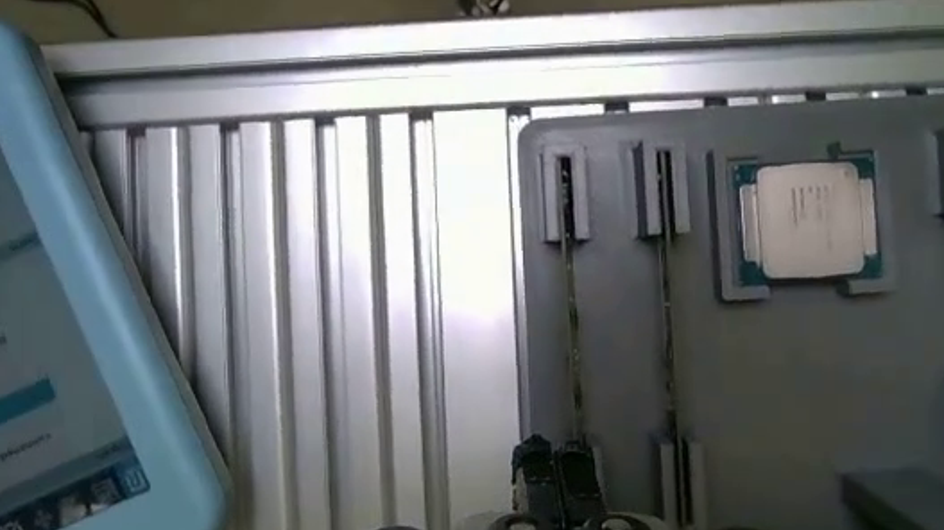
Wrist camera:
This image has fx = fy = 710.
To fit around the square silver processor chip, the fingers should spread 49 millimeters.
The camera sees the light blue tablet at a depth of 252 millimeters.
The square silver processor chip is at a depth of 259 millimeters.
